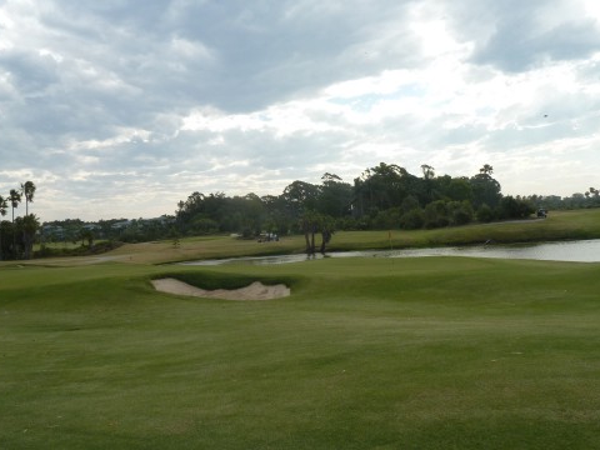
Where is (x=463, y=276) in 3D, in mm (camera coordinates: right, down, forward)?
(8514, 2724, 31609)

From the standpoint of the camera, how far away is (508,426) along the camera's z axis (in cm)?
836

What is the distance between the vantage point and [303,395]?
36.3 ft

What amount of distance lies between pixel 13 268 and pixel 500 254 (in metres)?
58.2

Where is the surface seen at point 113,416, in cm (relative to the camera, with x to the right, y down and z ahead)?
(-350, 359, 1090)

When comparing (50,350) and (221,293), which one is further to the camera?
(221,293)

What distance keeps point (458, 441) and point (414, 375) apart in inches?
131

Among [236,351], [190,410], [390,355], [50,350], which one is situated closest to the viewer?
[190,410]

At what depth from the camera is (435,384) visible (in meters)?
10.6

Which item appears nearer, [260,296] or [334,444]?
[334,444]

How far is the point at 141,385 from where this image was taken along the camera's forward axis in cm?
1363

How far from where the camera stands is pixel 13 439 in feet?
32.8

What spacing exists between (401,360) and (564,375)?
3339 mm

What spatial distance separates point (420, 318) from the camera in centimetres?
2180

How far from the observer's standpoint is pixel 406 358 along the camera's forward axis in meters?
13.0

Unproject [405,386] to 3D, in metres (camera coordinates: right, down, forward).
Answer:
(1.87, 2.89, 10.69)

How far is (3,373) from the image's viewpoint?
16188mm

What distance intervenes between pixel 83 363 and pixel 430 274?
69.6ft

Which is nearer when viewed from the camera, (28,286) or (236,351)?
(236,351)

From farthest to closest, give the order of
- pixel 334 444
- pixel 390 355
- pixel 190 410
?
pixel 390 355 > pixel 190 410 > pixel 334 444

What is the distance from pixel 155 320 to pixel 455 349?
16742 millimetres

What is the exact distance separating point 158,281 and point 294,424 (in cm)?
3008

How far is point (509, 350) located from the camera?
12816mm
